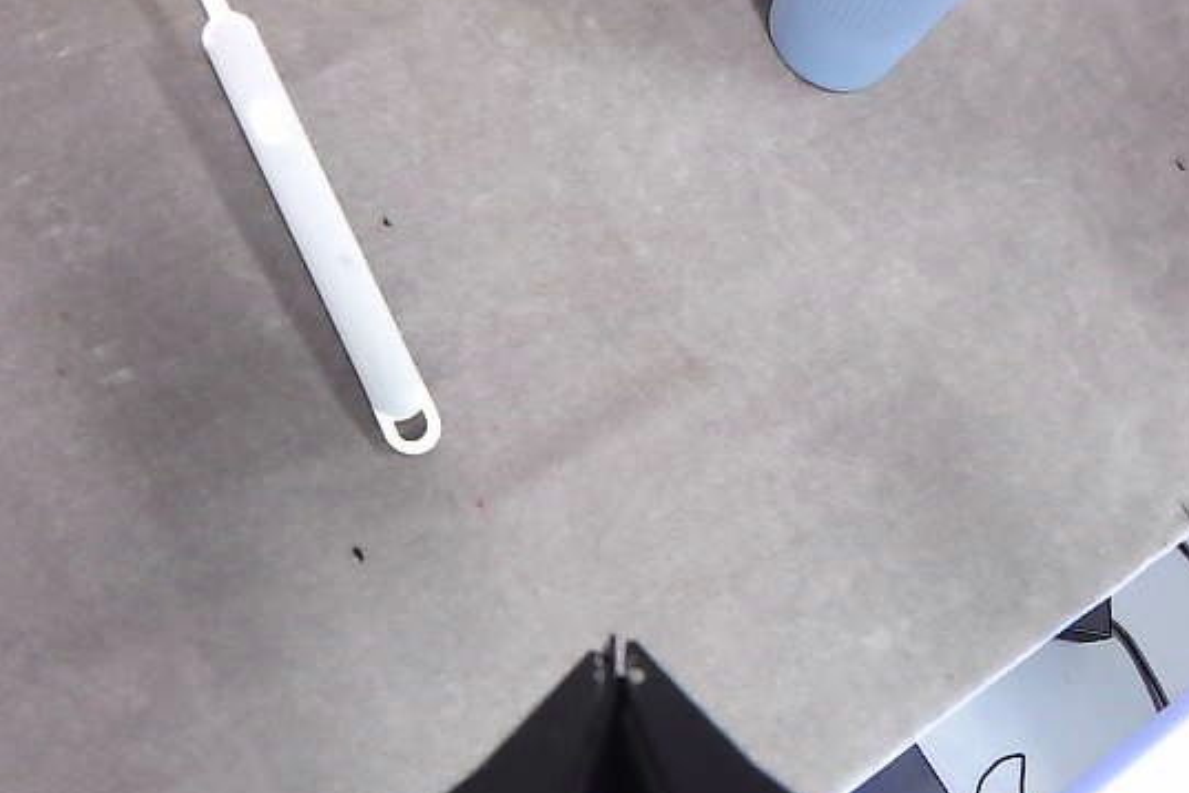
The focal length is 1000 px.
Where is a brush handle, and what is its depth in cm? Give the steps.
Pixel: (370, 337)
Opposite edges: (218, 12), (424, 451)
Size in the image = sqrt((424 - 218)^2 + (451 - 12)^2) = 485 px
Actual size ≈ 17.1 cm
Distance = focal length * actual size / size in the image = 1000 * 17.1 / 485 = 35.3 cm
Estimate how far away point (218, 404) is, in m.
0.33
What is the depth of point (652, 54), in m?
0.41
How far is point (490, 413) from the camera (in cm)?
35.0
